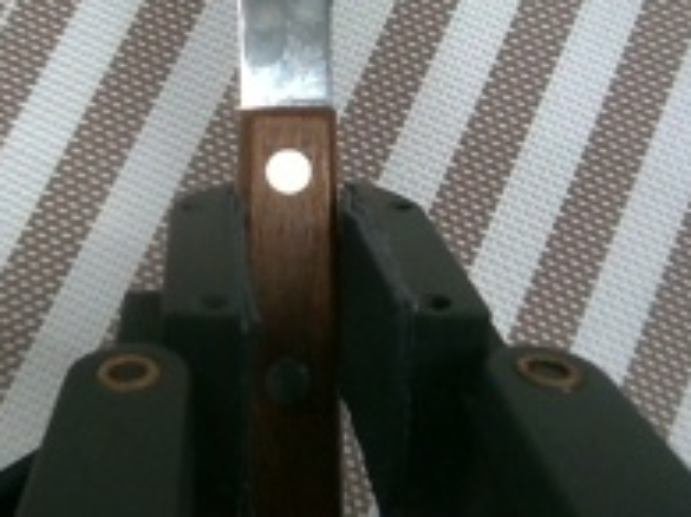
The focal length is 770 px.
Where along the depth axis is the wooden-handled steel knife located at (285, 83), counting from the camera?
a) 6 centimetres
b) 9 centimetres
c) 15 centimetres
d) 23 centimetres
Answer: b
What's nearer the camera in this picture, the point at (593, 139) or the point at (398, 246)?
a) the point at (398, 246)
b) the point at (593, 139)
Answer: a
What's the camera depth reading for the point at (37, 164)?
a) 14 centimetres
b) 6 centimetres
Answer: a
How far does the camera sit from the point at (607, 320)?
a) 15 centimetres
b) 4 centimetres
c) 8 centimetres
d) 2 centimetres
Answer: a
Depth to the point at (540, 23), please.
a) 57 centimetres
b) 107 centimetres
c) 16 centimetres
d) 30 centimetres
Answer: c
If I'm looking through this camera, how far away is the point at (136, 231)?
a) 14 centimetres
b) 9 centimetres
Answer: a
the depth at the point at (512, 26)?
a) 29 centimetres
b) 9 centimetres
c) 16 centimetres
Answer: c
